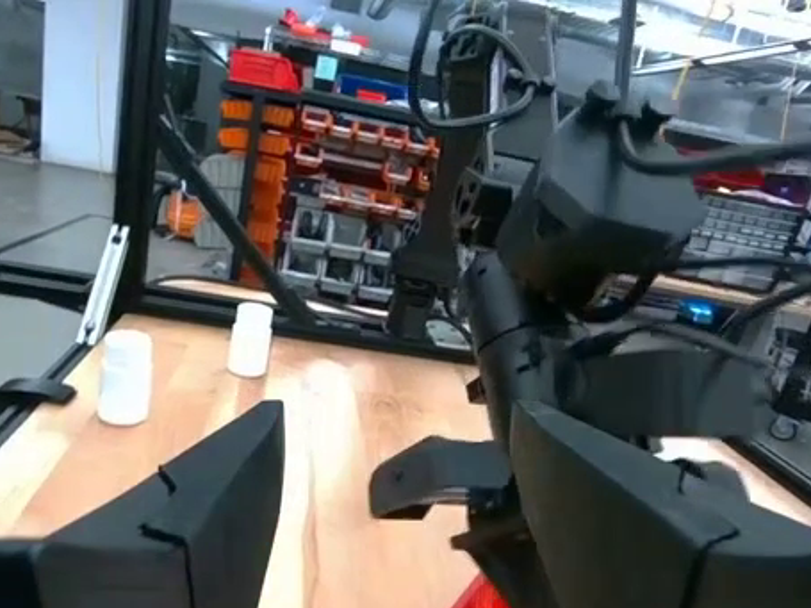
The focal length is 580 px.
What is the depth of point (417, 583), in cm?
36.4
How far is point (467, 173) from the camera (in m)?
0.318
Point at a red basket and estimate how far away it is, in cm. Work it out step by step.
Pixel: (259, 68)
Opposite edges: (230, 62), (295, 75)
Apparent span = sqrt((295 - 230)^2 + (75 - 62)^2) = 66 px
Physical span: about 27.8 cm
Depth = focal length * physical span / apparent span = 580 * 27.8 / 66 = 244.3 cm
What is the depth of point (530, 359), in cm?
26.0
